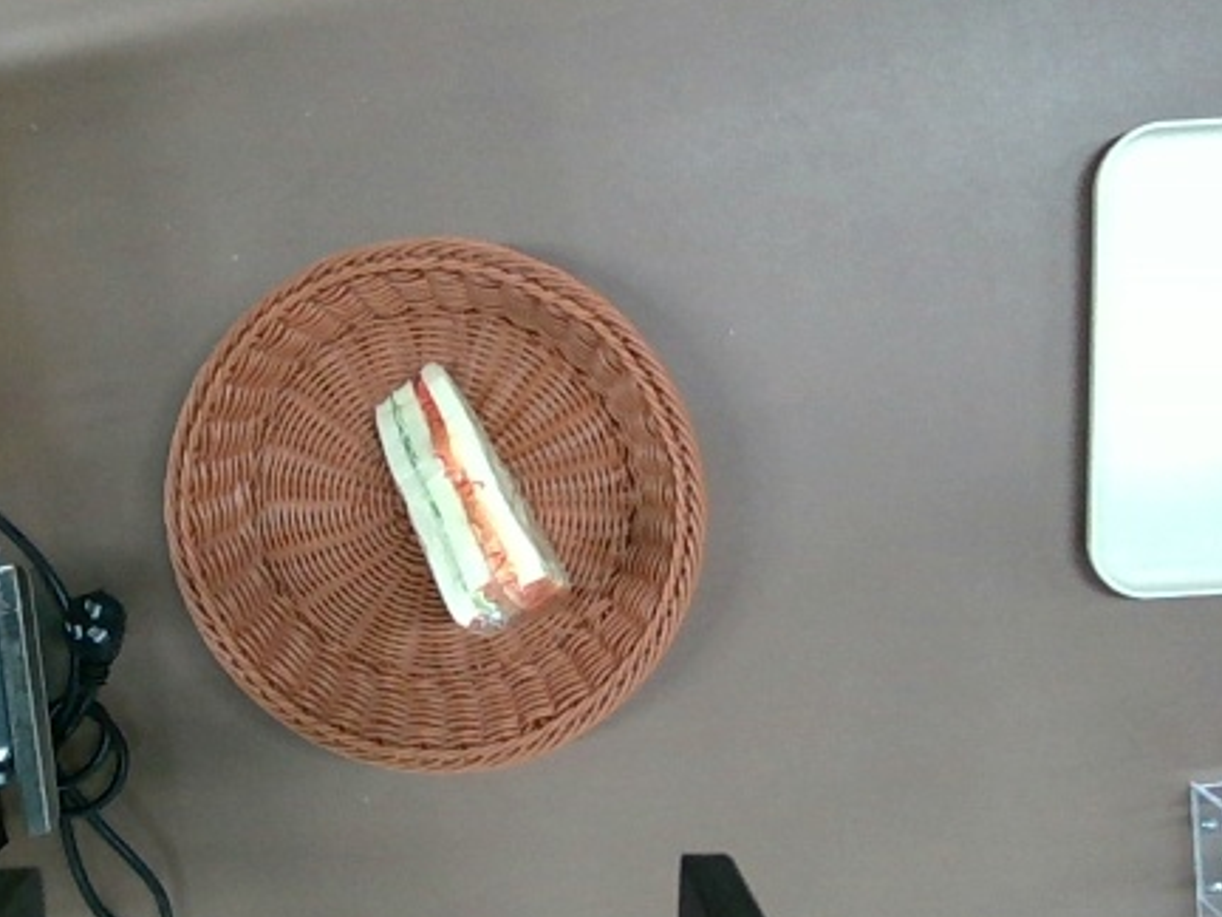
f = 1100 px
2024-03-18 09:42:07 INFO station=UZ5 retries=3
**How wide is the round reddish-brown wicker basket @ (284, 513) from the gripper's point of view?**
0.290 metres.

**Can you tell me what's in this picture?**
A wrapped sandwich lies in a woven basket on a plain grey-brown surface, with part of a white tray to the right and a black power cord to the left.

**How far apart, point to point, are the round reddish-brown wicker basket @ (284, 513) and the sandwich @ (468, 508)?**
0.143 metres.

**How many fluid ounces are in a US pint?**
16 US fluid ounces

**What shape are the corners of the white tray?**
The corners of the white tray are rounded.

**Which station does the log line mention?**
UZ5

